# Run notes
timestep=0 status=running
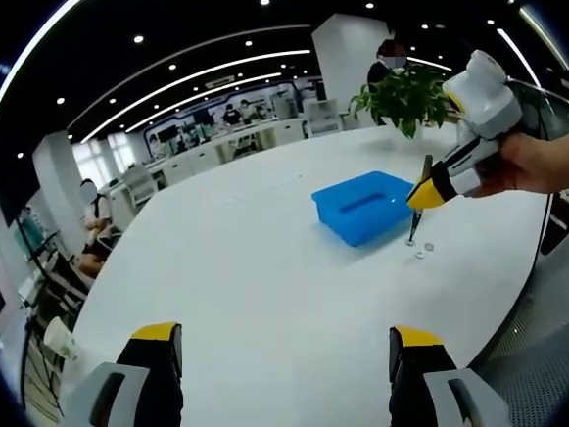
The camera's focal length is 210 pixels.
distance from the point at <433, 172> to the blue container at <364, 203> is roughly 8.6 inches
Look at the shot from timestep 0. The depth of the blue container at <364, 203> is 15.6 inches.
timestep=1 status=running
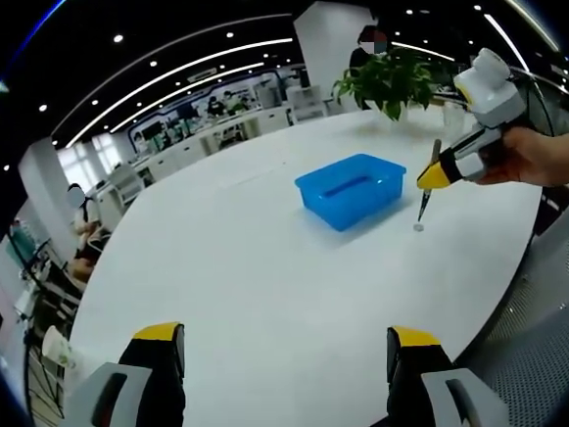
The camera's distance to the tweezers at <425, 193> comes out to 8.9 inches.
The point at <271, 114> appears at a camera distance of 98.5 inches.
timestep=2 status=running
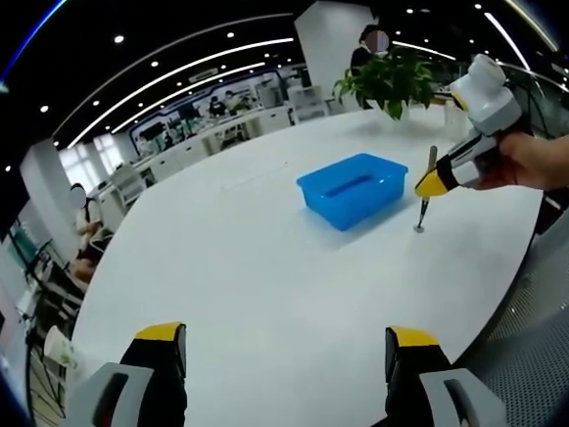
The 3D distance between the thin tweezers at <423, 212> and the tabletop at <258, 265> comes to 9.8 inches.
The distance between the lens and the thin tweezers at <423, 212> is 9.4 inches.
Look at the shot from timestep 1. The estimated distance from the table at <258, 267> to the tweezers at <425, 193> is 9.9 inches.
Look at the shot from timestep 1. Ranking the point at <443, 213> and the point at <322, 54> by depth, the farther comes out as the point at <322, 54>.
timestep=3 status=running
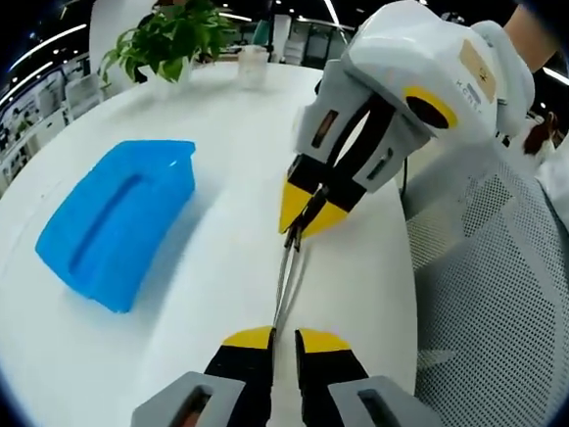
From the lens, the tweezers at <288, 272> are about 6.4 inches away.
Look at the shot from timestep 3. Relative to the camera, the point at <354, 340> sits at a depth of 5.0 inches.
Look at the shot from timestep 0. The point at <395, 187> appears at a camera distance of 14.4 inches.
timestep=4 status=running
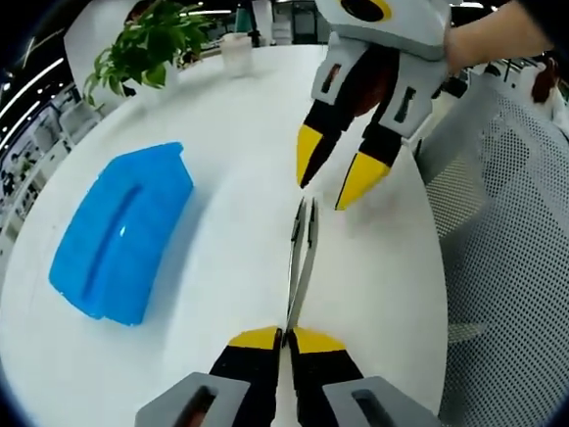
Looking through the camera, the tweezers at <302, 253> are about 6.0 inches away.
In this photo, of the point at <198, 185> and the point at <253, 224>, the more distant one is the point at <198, 185>.
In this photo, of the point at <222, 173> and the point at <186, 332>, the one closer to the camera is the point at <186, 332>.
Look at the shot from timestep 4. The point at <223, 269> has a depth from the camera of 5.9 inches.
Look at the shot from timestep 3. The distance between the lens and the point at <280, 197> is 8.8 inches.
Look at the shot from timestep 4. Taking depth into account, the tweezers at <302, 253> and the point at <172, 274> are 4.3 inches apart.
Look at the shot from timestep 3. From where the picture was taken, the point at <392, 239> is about 7.9 inches away.
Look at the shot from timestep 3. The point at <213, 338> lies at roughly 4.7 inches from the camera.
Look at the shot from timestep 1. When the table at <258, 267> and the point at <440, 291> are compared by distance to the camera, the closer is the point at <440, 291>.
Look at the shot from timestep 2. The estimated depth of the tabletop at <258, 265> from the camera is 11.4 inches.
